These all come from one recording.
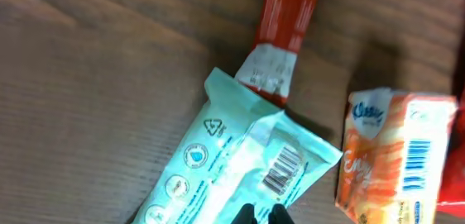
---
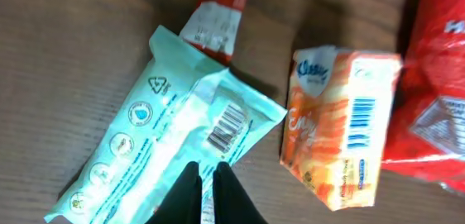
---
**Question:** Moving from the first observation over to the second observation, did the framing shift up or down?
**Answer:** down

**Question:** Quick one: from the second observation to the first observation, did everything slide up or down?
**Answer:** down

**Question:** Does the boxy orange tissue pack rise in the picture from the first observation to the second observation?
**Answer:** yes

